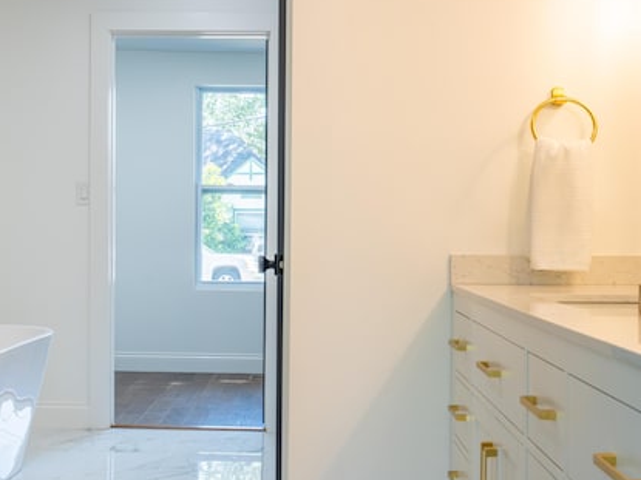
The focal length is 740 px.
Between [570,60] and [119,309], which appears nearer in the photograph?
[570,60]

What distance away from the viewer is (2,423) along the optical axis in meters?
2.72

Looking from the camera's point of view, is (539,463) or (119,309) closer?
(539,463)

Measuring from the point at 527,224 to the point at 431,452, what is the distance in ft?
2.20

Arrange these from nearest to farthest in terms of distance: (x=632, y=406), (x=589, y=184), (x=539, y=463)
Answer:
(x=632, y=406)
(x=539, y=463)
(x=589, y=184)

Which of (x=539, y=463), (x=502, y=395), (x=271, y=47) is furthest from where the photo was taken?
(x=271, y=47)

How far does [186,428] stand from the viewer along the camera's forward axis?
380 cm

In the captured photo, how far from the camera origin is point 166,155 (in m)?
5.26

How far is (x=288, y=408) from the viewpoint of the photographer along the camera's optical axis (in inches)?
79.3

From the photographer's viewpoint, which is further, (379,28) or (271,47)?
(271,47)

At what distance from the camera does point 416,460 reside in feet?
6.55

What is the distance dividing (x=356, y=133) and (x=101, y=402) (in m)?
2.35

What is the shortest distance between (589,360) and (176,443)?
2807 mm

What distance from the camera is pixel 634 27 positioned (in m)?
2.04

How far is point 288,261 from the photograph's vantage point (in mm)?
2015

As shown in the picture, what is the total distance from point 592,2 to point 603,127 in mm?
335

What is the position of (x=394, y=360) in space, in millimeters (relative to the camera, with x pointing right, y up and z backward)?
(200, -327, -2007)

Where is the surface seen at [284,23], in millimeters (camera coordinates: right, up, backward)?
(-102, 613, -2112)

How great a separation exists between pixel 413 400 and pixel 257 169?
3.57 meters

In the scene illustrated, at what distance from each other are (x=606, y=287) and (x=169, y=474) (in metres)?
1.92

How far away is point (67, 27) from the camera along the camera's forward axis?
12.2 ft

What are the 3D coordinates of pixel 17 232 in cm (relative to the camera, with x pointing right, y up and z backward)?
(-154, 4, -372)

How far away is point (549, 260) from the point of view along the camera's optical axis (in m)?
1.94
